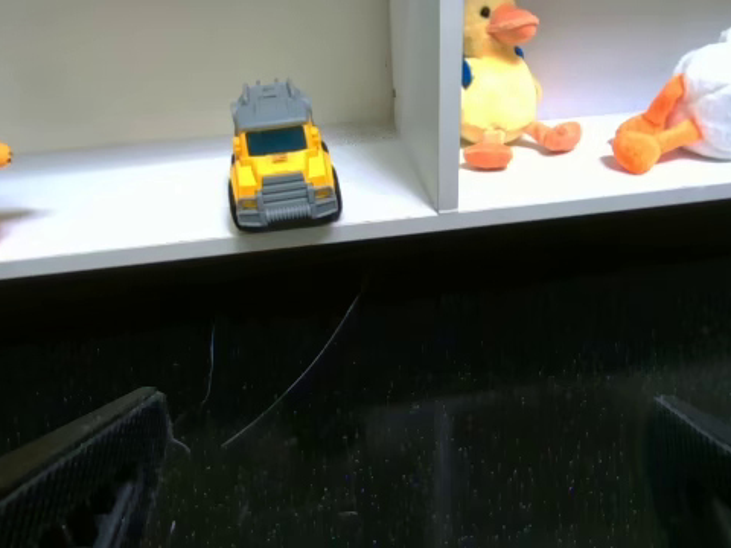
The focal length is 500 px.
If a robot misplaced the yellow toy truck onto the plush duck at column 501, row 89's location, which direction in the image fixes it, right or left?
Left.
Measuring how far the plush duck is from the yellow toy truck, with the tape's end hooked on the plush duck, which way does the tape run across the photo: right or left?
Left.
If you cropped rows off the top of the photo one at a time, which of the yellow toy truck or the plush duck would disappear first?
The plush duck.
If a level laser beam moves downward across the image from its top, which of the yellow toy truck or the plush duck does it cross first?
The plush duck.
